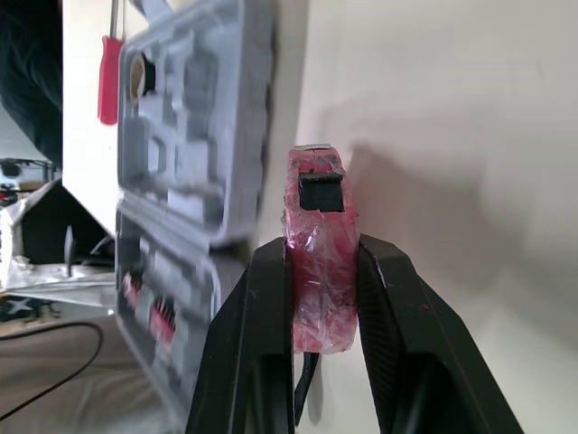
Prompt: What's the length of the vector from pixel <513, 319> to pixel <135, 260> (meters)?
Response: Approximately 0.306 m.

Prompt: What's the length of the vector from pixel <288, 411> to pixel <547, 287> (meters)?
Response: Approximately 0.067 m.

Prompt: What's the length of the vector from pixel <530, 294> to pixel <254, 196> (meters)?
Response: Approximately 0.115 m.

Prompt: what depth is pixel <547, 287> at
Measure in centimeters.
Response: I'd say 8.3 cm.

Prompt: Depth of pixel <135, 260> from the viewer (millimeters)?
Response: The depth is 322 mm.

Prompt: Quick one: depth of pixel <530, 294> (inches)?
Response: About 3.4 in.

